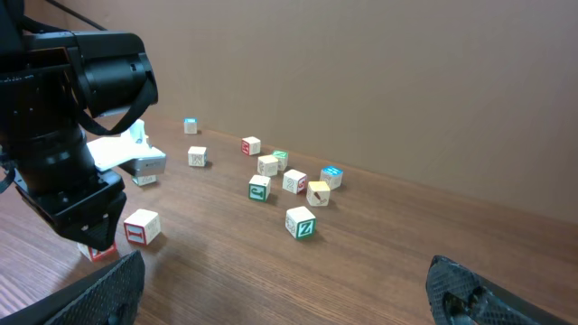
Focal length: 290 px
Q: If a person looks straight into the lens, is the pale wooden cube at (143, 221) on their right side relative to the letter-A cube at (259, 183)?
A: yes
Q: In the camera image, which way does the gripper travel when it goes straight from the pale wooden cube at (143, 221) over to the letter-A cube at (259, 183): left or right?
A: right
